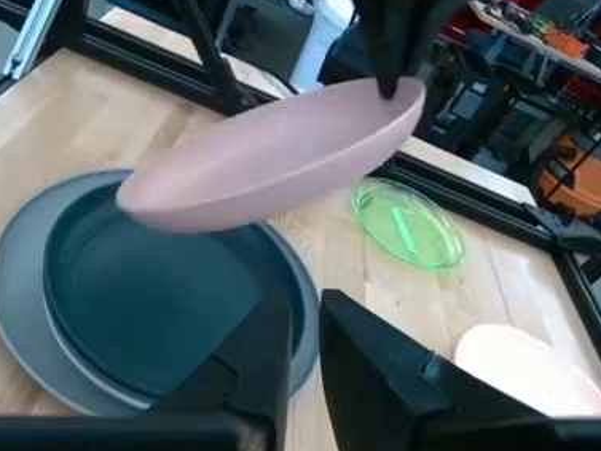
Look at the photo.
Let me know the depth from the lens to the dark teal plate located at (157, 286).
about 392 mm

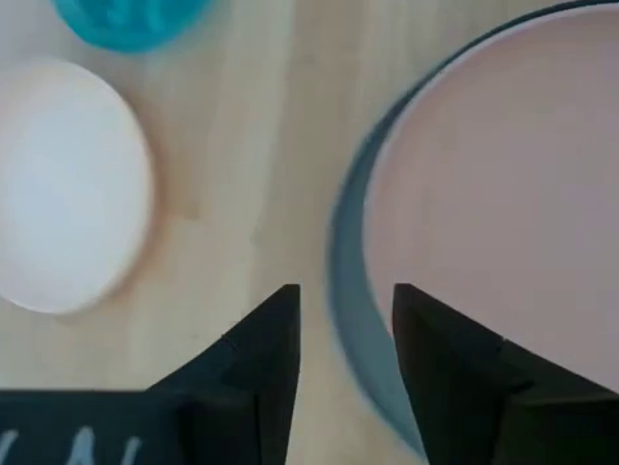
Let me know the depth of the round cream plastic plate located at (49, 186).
about 330 mm

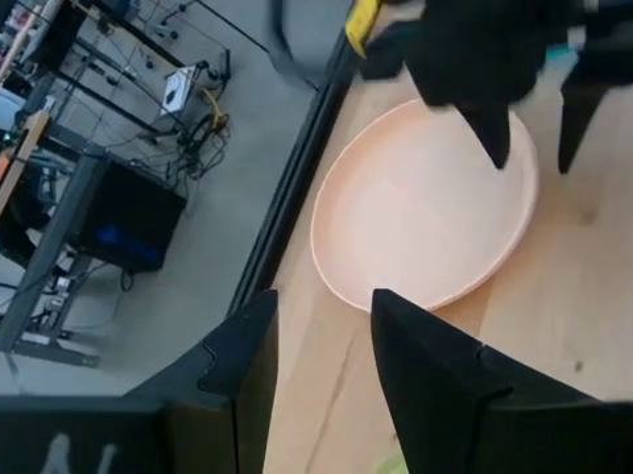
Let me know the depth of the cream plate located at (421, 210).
about 344 mm

